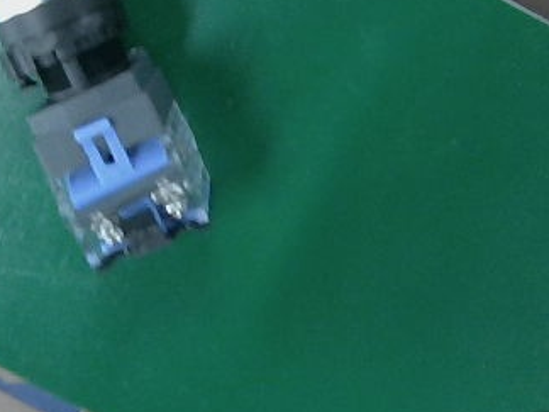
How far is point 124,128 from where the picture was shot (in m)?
0.179

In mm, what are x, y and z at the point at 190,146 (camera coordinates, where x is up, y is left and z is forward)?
(15, 21, 199)

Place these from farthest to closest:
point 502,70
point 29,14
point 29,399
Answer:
point 29,399 → point 502,70 → point 29,14

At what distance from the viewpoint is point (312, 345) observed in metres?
0.219

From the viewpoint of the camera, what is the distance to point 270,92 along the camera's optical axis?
205mm

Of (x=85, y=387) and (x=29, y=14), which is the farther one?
(x=85, y=387)

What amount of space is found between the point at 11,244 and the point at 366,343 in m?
0.100

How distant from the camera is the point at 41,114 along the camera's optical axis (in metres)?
0.179

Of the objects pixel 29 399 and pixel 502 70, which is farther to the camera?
pixel 29 399

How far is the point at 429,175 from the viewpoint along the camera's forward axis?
211mm

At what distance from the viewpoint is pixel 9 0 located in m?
0.173

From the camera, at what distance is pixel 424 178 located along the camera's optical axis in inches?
8.31

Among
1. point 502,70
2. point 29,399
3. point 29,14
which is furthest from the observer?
point 29,399

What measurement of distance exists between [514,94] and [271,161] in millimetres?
65

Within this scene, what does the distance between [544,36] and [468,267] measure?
0.063 metres

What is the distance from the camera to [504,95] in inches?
8.10

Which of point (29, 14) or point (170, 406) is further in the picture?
point (170, 406)

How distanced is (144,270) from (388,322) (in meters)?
0.068

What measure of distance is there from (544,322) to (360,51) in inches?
3.50

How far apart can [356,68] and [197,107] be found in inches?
1.68

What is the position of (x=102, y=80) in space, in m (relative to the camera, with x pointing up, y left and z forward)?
(0.029, 0.039, 0.178)

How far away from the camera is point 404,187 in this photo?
21.1cm

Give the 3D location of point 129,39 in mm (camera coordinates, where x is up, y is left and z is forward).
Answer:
(43, 38, 201)
